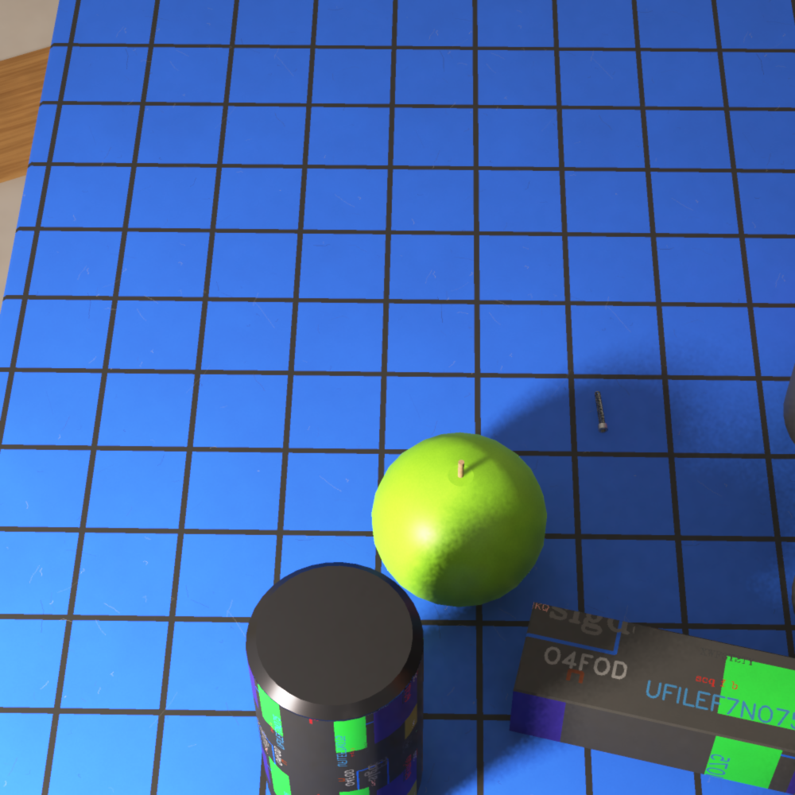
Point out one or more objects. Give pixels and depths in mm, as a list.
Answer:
- can (338, 683): 657 mm

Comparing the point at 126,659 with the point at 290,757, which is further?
the point at 126,659

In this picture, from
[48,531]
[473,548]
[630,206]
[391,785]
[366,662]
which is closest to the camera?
[366,662]

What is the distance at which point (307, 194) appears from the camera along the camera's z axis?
3.145 feet

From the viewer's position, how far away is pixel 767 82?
1005 mm

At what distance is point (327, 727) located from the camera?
65.7 centimetres

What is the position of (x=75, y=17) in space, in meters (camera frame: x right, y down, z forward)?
(-0.184, -0.218, 1.039)

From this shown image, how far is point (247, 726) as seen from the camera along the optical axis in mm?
780

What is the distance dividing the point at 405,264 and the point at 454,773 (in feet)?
0.92

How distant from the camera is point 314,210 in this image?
952mm

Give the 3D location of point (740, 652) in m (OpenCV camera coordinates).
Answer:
(0.143, 0.106, 0.755)

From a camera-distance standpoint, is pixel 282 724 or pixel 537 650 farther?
pixel 537 650

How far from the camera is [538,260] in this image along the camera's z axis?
931mm

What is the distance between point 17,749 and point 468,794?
19.4 cm

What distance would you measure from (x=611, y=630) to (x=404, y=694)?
0.434 feet

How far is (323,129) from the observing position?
986 millimetres

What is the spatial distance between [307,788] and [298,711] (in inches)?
2.59

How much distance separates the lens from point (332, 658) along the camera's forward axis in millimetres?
663
